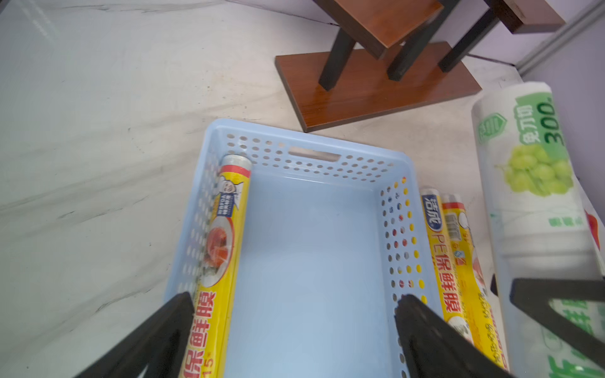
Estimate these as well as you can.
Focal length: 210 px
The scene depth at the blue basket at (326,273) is 27.9 centimeters.
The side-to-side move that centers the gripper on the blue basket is 3.7 centimeters to the right.
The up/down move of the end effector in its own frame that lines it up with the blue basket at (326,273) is 13.4 centimeters down.
